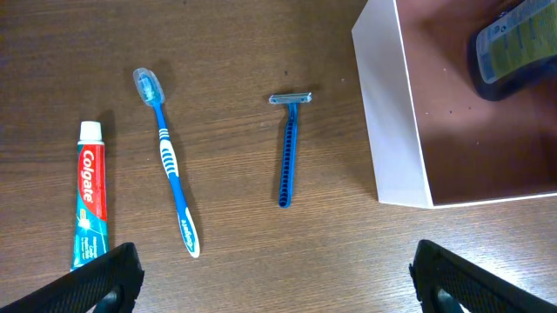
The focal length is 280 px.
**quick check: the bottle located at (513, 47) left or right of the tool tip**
Right

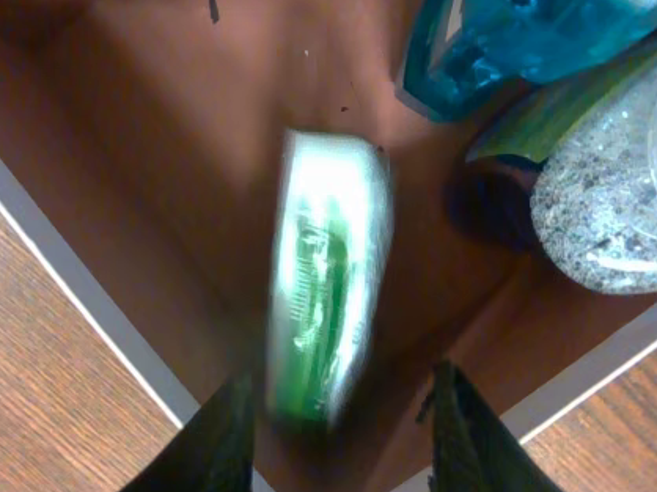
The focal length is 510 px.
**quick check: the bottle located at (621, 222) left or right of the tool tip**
Right

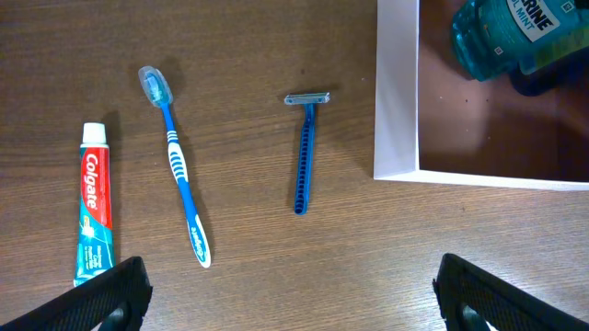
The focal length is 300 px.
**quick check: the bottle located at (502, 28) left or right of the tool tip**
Right

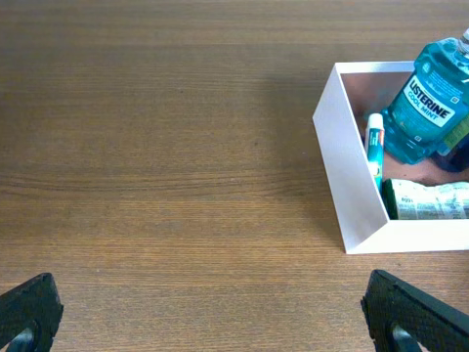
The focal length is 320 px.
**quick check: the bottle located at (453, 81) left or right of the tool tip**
Right

